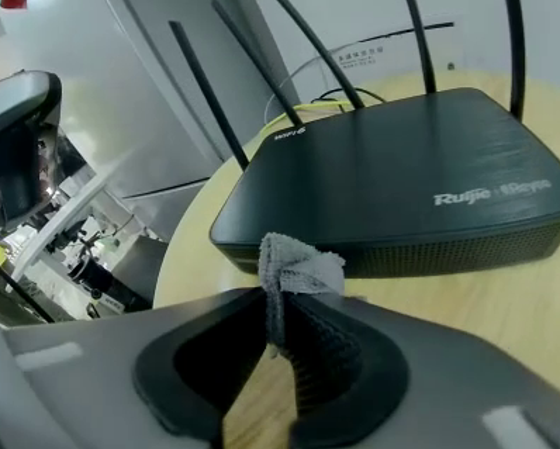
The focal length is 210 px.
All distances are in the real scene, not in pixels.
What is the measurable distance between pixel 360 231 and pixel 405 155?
65 mm

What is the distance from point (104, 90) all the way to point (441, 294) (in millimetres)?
571

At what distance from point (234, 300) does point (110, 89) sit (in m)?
0.470

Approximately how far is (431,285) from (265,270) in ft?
0.307

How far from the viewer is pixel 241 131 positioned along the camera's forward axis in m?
0.487

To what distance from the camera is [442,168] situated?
0.103m

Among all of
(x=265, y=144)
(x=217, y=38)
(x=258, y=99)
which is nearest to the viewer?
(x=265, y=144)

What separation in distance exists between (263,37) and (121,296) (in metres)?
0.874

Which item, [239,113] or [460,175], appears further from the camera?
[239,113]

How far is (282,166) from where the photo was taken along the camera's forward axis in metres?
0.178

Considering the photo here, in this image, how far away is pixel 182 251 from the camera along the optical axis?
0.231 meters

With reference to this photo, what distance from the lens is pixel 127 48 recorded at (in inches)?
8.90

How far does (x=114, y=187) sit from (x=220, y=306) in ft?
2.425

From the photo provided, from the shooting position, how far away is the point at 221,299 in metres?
0.092

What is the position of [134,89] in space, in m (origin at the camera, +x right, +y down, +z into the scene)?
(-0.264, -0.230, 0.287)

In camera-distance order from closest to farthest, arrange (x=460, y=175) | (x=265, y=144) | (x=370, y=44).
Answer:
(x=460, y=175)
(x=265, y=144)
(x=370, y=44)

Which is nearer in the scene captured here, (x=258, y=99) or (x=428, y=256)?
(x=428, y=256)

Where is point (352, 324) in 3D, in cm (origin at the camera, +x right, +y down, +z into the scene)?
(2.5, 3.6, 7.1)

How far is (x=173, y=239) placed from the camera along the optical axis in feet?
0.834

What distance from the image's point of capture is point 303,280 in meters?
0.107

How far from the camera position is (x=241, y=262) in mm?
158

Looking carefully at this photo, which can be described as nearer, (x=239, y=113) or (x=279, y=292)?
(x=279, y=292)

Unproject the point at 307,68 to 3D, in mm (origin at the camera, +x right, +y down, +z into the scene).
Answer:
(66, -367, 416)
